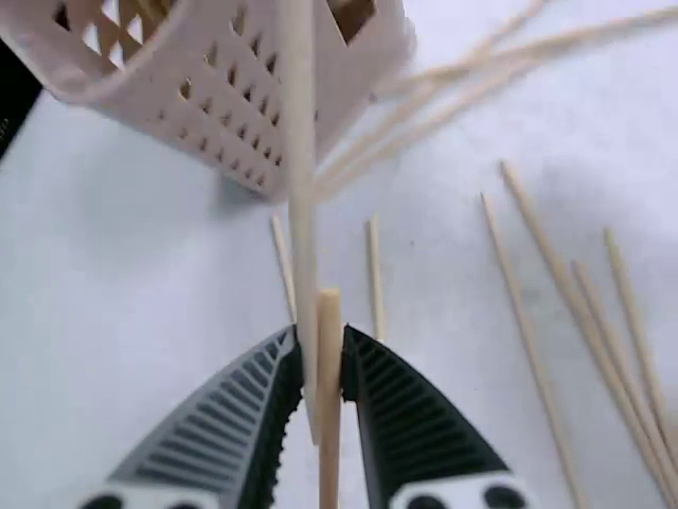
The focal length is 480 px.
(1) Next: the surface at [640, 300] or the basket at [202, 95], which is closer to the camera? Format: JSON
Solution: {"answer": "basket at [202, 95]"}
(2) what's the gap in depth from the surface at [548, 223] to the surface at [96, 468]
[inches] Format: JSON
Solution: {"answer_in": 2.6}
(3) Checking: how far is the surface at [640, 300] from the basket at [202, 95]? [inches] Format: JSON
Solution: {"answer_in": 9.5}
